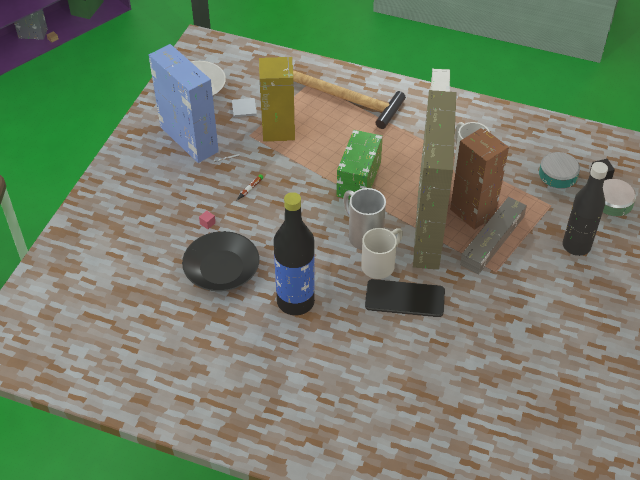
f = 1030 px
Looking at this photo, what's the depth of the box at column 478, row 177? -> ~6.8 feet
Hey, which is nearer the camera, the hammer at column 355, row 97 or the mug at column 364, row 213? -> The mug
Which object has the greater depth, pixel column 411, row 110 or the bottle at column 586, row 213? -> Pixel column 411, row 110
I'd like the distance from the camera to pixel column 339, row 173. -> ~7.2 feet
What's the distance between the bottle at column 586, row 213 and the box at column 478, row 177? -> ~0.7 feet
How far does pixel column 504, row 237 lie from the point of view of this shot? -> ~7.0 feet
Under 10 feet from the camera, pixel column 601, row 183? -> Yes
